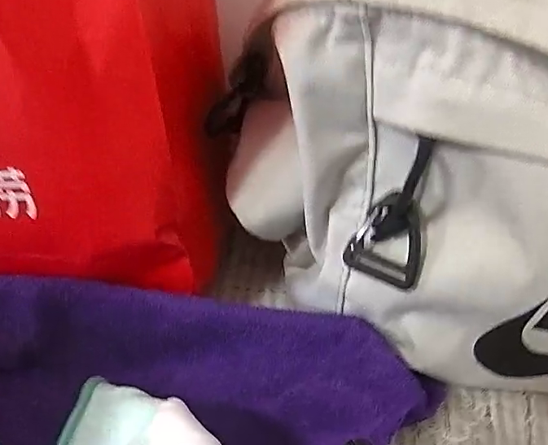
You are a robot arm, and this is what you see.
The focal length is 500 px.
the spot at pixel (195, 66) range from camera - 0.223 m
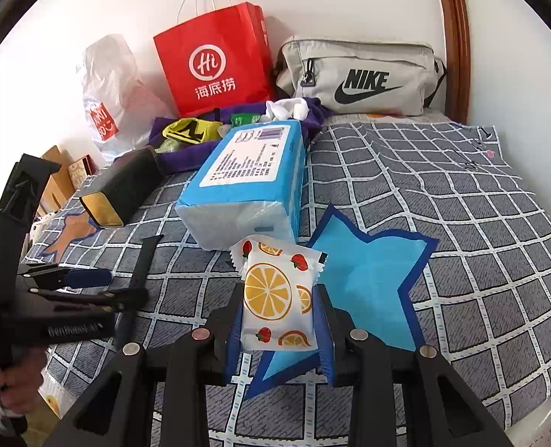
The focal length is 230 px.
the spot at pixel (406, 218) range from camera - 0.173 m
